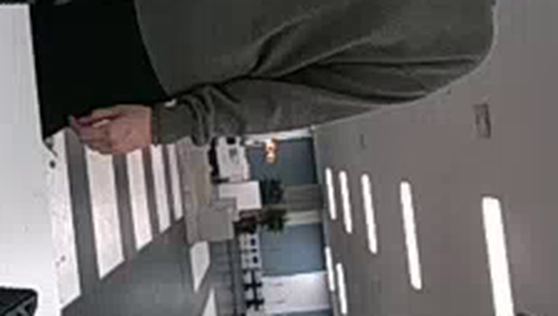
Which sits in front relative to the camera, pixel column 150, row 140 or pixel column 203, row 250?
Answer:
pixel column 150, row 140
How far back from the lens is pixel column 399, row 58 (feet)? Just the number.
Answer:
2.8
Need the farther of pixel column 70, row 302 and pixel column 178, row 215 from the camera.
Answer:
pixel column 178, row 215
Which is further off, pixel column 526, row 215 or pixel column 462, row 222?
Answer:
pixel column 462, row 222
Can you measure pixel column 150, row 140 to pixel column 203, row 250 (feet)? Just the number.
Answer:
23.4
